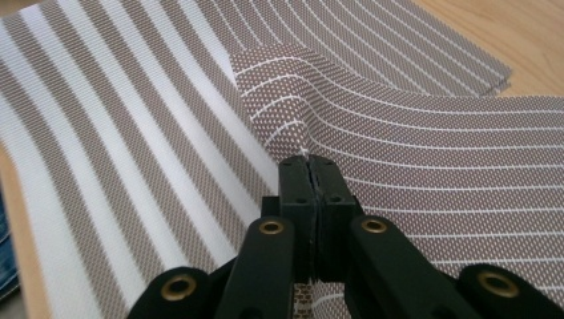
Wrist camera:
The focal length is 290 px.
How far does the spot at pixel <527, 172> lie from the point of view of this shot?

16.9 cm

I want to know how far the spot at pixel <286, 104> is from the camera.

14.6 cm

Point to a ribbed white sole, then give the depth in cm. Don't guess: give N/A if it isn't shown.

N/A

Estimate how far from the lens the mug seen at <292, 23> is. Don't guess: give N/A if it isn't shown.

N/A

